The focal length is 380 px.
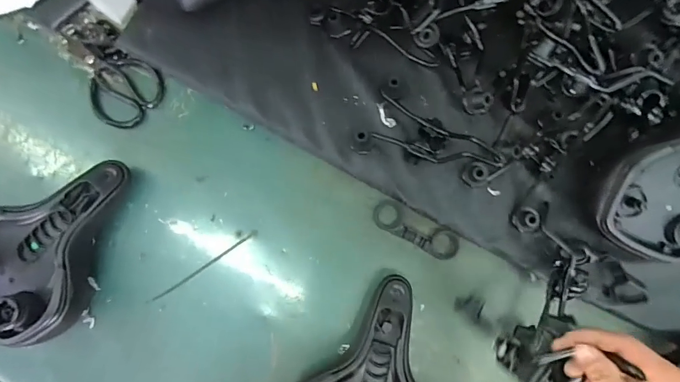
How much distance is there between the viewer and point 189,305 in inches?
20.92

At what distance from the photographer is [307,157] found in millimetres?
547

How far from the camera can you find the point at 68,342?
0.514m

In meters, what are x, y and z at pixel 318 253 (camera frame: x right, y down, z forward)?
(-0.031, 0.089, 0.547)

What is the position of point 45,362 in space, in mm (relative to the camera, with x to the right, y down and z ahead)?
(-388, 226, 507)

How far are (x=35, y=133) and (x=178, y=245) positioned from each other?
26.5 centimetres

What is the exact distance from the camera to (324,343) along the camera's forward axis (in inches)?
20.73

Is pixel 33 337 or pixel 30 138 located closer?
pixel 33 337

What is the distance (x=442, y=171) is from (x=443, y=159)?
0.020 m

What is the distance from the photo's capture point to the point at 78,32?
56.9cm

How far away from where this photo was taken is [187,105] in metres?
0.565

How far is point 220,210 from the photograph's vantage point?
0.550 metres

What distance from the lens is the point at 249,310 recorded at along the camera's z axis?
531mm

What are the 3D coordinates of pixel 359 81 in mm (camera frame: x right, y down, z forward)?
(27, -157, 552)

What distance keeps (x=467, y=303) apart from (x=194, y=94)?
0.472 m

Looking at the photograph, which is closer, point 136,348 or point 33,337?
point 33,337

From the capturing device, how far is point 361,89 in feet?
1.806

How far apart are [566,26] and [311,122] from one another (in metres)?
0.349

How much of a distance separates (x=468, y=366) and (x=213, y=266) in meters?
0.384

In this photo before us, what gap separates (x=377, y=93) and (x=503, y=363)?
37.1 centimetres
